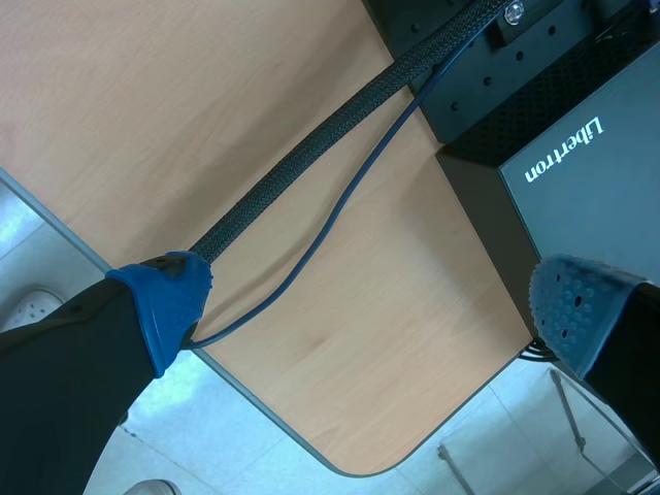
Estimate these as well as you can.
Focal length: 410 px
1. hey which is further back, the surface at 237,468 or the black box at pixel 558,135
the surface at 237,468
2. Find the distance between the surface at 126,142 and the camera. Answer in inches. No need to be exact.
10 in
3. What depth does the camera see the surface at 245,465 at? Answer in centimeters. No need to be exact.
125 cm
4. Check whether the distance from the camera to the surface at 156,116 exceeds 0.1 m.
yep
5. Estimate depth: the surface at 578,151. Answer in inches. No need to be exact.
10 in
